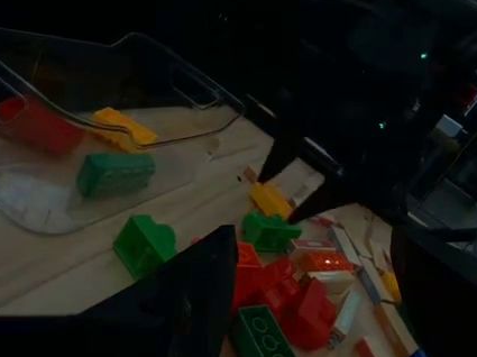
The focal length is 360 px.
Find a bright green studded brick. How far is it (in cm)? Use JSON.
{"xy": [271, 232], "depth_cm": 41.2}
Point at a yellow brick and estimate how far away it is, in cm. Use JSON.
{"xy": [113, 115], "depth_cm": 40.8}
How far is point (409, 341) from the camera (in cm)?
41.1
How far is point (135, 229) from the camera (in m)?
0.294
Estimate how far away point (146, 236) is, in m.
0.289
